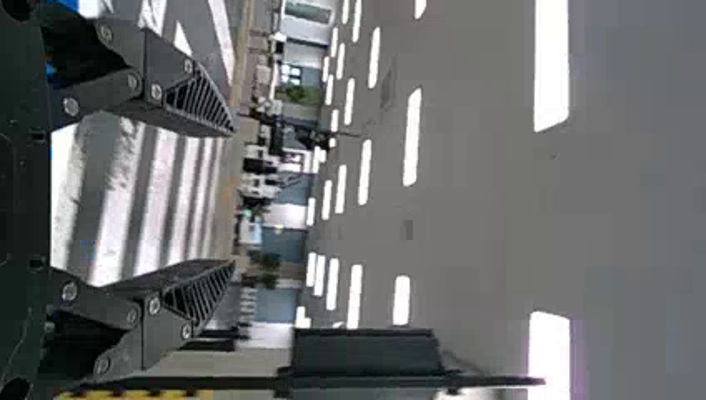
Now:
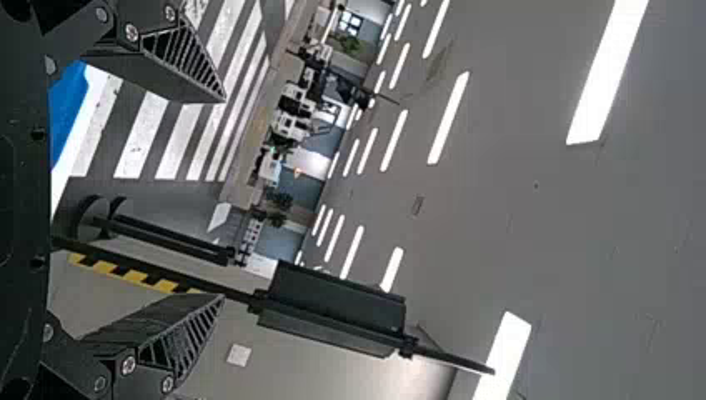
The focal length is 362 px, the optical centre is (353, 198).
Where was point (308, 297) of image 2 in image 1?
[334, 360]
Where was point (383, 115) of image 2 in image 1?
[347, 151]
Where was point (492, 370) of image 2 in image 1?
[541, 381]
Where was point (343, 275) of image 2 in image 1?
[355, 321]
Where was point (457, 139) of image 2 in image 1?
[427, 154]
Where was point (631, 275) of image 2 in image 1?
[648, 240]
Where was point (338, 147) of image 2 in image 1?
[311, 193]
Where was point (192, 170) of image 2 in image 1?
[172, 257]
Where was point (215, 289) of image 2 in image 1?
[230, 383]
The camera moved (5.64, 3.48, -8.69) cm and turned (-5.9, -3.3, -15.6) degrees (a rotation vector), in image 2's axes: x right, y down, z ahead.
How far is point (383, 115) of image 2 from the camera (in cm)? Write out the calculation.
In image 1: (347, 151)
Lens distortion: small
Without the rotation = (347, 151) rotated by (5.9, 3.3, 15.6) degrees = (386, 116)
Parallax in x = 386 - 383 = 3 px, too small to triangulate
Depth by eye ≈ 814.6 cm
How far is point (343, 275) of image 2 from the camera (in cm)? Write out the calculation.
In image 1: (355, 321)
Lens distortion: small
Without the rotation = (355, 321) rotated by (5.9, 3.3, 15.6) degrees = (348, 280)
Parallax in x = 348 - 343 = 5 px, too small to triangulate
Depth by eye ≈ 656.6 cm
